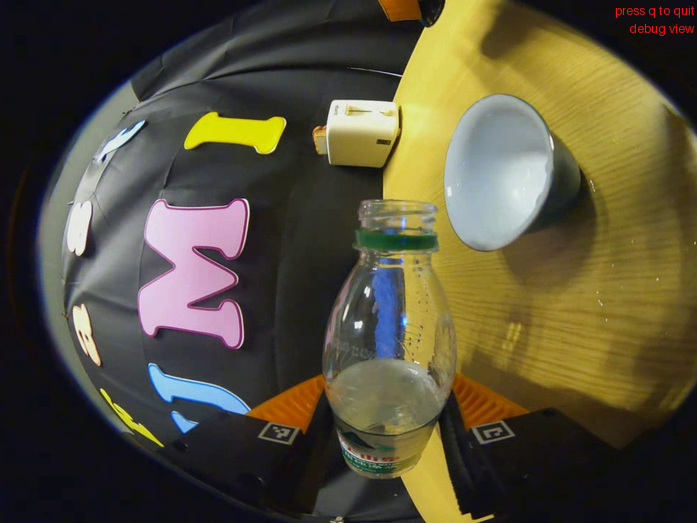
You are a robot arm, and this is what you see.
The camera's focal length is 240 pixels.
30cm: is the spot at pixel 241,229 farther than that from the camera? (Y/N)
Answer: Y
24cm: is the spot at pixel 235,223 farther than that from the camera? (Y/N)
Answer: Y
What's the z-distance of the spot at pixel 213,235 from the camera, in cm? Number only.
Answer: 46.9
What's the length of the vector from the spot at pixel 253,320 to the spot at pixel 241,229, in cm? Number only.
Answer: 22.7
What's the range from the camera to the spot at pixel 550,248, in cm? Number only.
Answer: 9.5
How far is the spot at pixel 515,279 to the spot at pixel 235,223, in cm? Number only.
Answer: 53.1
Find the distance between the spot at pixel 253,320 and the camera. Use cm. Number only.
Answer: 45.9
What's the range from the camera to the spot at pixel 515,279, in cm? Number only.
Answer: 12.8
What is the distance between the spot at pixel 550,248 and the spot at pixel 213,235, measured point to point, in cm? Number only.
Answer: 56.8
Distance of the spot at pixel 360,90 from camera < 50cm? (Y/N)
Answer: N
